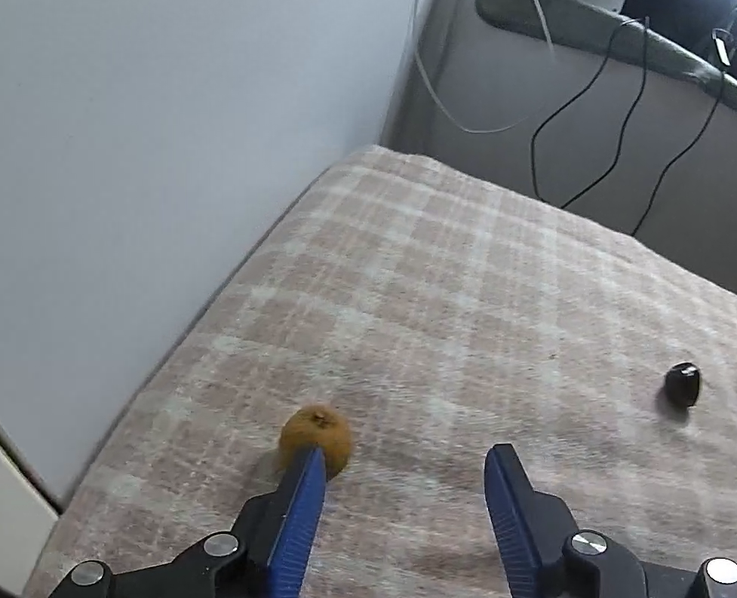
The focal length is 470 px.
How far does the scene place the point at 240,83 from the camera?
7.50 inches

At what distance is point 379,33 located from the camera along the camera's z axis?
0.366m

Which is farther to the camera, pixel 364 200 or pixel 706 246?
pixel 706 246

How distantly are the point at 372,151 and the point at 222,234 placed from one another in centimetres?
18.7

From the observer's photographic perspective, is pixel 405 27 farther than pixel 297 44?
Yes

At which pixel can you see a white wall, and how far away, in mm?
(151, 60), 128 mm

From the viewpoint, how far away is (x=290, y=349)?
199 mm

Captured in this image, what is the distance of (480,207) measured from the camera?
334 millimetres

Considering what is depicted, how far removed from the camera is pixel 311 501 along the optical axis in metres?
0.100

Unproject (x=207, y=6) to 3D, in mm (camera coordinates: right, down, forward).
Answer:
(-62, -110, 141)

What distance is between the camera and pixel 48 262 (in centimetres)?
11.6

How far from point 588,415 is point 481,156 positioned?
19.26 inches

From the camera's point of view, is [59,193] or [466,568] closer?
[59,193]

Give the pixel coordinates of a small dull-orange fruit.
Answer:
[317,437]

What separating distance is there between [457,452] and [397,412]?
0.029 metres

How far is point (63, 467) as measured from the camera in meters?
0.140

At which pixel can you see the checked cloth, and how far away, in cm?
(451, 304), 24.4 cm

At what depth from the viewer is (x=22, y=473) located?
116 mm

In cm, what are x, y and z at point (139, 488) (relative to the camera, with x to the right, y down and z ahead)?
(-8.1, 6.4, 13.8)

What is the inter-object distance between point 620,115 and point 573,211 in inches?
6.29
